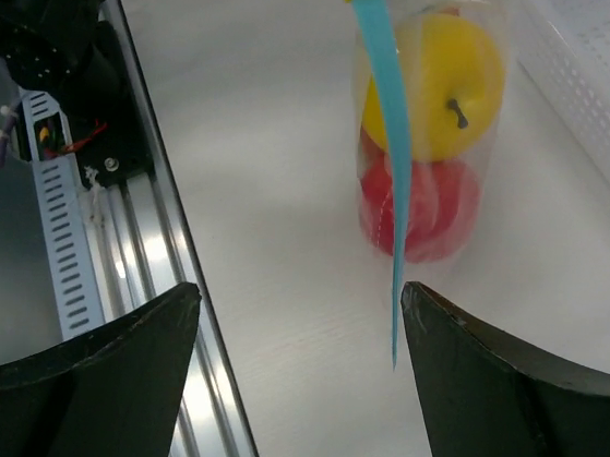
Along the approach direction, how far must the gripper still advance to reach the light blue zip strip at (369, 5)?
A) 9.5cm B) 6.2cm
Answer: A)
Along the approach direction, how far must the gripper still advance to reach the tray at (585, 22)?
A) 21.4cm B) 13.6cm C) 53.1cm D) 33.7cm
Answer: D)
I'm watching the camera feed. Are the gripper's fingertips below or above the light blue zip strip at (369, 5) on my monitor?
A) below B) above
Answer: A)
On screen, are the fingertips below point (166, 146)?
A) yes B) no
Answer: A)
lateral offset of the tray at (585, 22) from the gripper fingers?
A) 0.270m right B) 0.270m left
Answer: A)
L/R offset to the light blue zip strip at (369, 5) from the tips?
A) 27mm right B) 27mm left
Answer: A)
